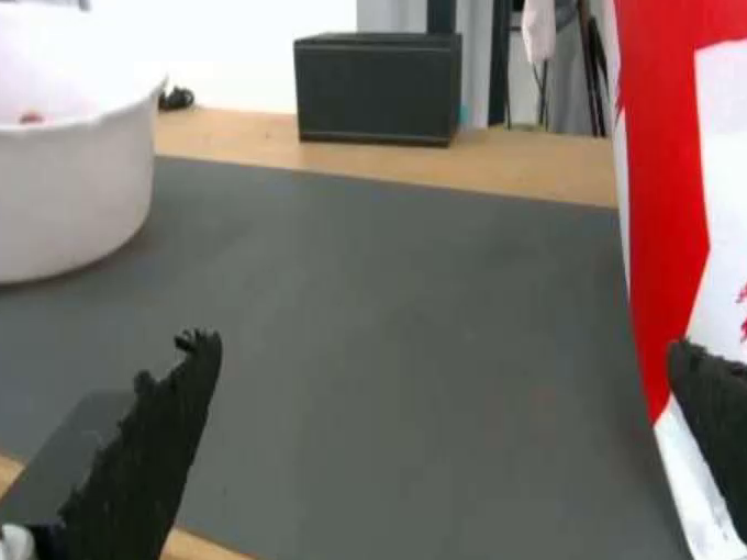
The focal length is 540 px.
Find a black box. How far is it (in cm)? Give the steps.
Location: (366, 86)
Edge pixels: (297, 89), (459, 89)
Apparent size = 459 - 297 = 162 px
True size ≈ 20.9 cm
Depth = focal length · true size / apparent size = 540 · 20.9 / 162 = 69.7 cm
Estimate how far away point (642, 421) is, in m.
0.289
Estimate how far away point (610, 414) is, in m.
0.294
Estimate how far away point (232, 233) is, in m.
0.485
